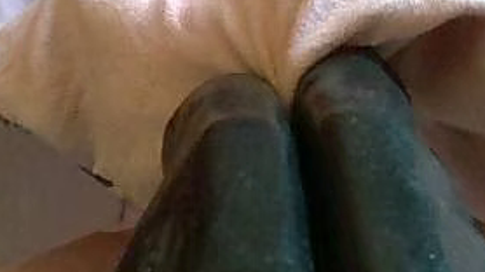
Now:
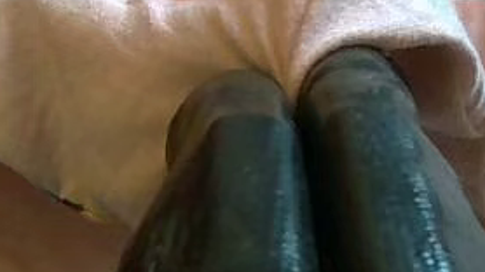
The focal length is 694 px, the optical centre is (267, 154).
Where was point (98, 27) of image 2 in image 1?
moved
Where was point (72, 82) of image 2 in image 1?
moved
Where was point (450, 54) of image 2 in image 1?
on the gripper
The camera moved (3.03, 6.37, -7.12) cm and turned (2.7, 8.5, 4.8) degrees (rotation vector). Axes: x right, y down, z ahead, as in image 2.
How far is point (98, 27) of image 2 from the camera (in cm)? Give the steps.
In image 1: it moved, so can't triangulate
Depth ≈ 11.5 cm
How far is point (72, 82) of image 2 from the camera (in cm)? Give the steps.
In image 1: it moved, so can't triangulate
Depth ≈ 11.8 cm
